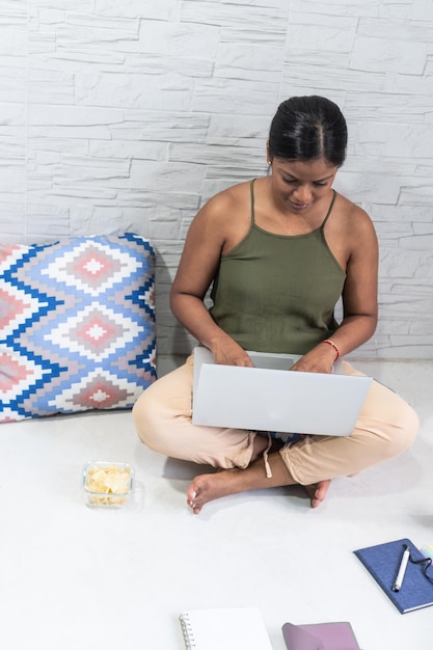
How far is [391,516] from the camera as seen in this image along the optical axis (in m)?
1.93

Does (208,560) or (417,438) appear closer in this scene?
(208,560)

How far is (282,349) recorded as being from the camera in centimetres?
201

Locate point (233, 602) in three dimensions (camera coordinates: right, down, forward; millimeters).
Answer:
(33, 552, 1610)

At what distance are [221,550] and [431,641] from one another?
46 cm

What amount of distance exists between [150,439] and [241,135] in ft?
2.83

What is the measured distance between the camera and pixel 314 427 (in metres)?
1.79

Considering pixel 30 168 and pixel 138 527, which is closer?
pixel 138 527

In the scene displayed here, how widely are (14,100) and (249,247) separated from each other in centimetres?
71

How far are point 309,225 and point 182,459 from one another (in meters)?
0.66

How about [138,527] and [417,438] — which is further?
[417,438]

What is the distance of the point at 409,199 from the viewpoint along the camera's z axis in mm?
2387

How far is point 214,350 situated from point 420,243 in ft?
2.99

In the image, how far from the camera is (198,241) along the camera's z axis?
6.47ft

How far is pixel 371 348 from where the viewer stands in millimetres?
2619

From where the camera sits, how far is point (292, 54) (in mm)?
2121

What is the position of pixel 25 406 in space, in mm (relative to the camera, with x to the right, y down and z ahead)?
(-490, 209, 2076)

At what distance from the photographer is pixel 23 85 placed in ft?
6.64

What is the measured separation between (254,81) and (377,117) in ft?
1.21

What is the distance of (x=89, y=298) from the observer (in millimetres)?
2115

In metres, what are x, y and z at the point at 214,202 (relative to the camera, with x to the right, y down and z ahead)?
(-0.01, -0.29, 1.96)
